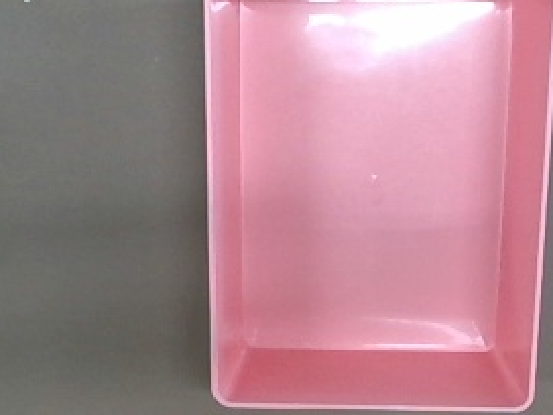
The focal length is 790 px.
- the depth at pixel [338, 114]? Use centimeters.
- ~64.9 cm
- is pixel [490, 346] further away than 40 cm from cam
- Yes
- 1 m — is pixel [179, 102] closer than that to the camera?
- Yes
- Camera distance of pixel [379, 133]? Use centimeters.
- ~64.8 cm
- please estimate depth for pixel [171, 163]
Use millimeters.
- ~667 mm
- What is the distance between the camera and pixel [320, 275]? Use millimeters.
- ~676 mm
